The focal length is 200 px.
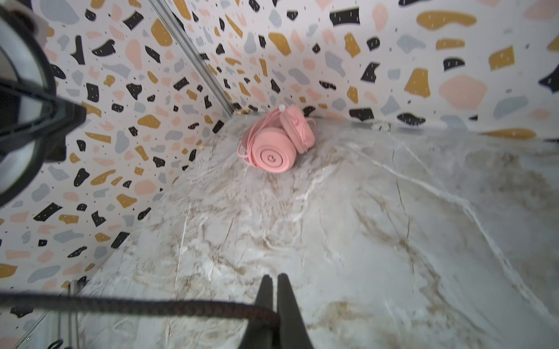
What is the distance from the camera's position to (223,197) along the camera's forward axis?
1.663ft

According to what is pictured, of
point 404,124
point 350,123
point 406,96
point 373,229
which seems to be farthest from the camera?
point 350,123

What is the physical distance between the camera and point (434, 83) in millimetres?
331

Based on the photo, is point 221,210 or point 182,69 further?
point 182,69

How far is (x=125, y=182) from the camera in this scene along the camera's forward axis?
62.9 cm

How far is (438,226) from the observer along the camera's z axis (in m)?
0.275

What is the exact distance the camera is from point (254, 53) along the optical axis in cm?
51.9

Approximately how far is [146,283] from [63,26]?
61.1cm

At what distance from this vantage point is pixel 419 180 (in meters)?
0.322

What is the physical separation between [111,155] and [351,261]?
0.698 metres

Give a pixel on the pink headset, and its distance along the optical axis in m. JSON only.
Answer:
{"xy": [274, 142], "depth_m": 0.401}

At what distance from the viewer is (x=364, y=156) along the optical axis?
1.293ft

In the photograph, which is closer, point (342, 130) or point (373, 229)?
point (373, 229)

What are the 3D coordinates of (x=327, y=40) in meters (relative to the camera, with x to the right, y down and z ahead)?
(0.103, -0.243, 0.384)

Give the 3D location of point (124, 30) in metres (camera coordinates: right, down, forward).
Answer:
(-0.420, -0.371, 0.546)

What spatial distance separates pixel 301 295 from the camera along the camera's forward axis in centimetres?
29.9

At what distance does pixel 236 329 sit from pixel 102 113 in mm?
631

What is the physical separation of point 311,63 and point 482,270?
1.413 feet
